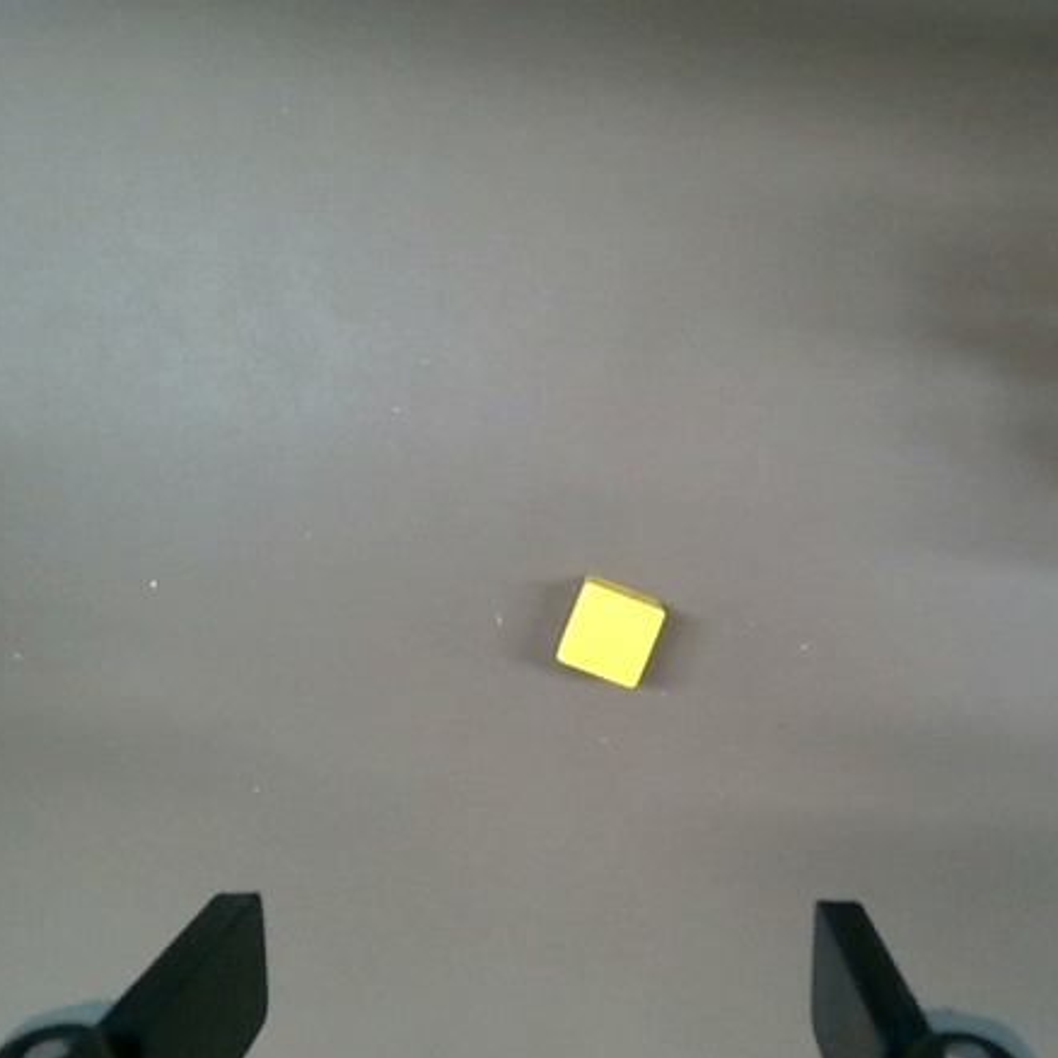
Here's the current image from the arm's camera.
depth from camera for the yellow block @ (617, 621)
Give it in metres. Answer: I'd say 0.540 metres.
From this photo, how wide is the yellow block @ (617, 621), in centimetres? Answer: roughly 5.2 centimetres
